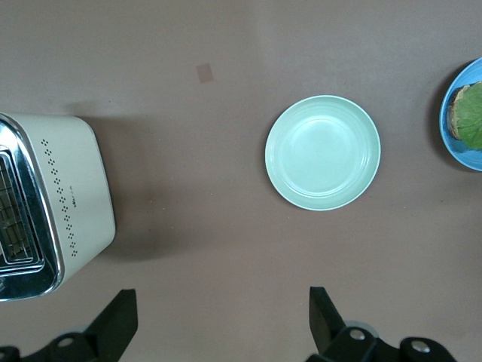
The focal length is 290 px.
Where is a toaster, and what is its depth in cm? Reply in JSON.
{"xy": [53, 199], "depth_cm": 38.1}
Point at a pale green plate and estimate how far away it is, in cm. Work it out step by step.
Position in the image: (322, 153)
Edges: (265, 153), (380, 153)
Size in the image = 380 - 265 = 115 px
Physical size ≈ 20.2 cm
Depth = focal length · physical size / size in the image = 290 · 20.2 / 115 = 50.9 cm
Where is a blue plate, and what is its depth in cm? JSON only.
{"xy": [451, 143], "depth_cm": 50.7}
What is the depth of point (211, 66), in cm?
50.2
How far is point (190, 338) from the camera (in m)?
0.61
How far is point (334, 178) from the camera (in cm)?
52.7
